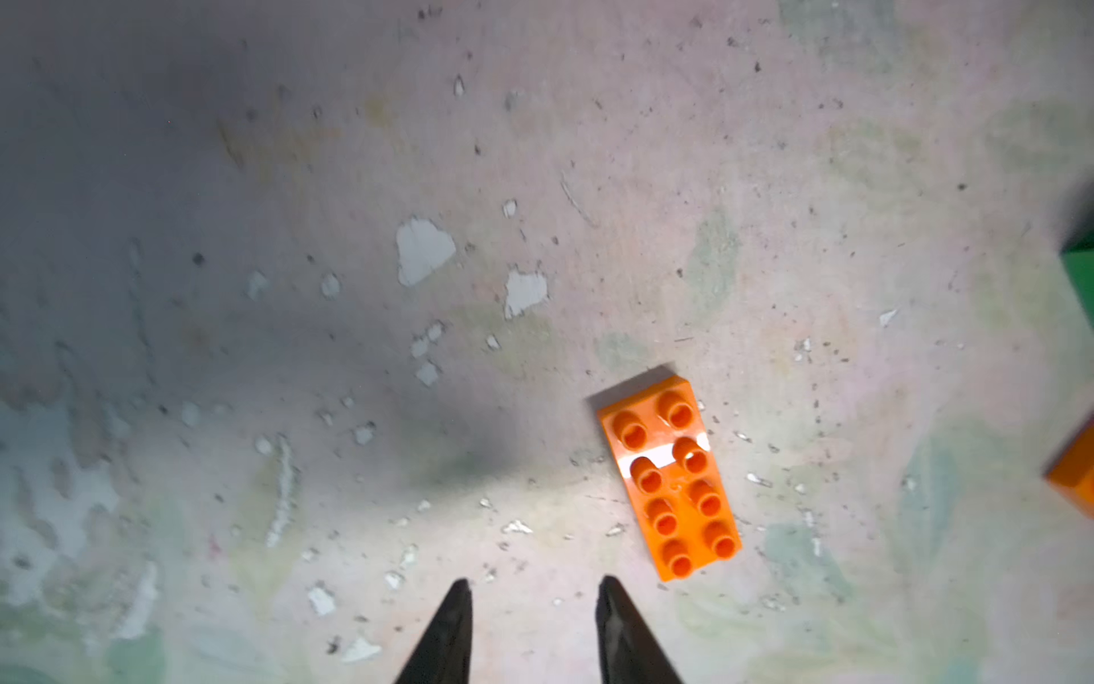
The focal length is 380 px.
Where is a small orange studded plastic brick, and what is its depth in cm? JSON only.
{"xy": [655, 428], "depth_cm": 12.9}
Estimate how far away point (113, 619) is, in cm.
14.0
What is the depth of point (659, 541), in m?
0.135
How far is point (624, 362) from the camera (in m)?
0.134
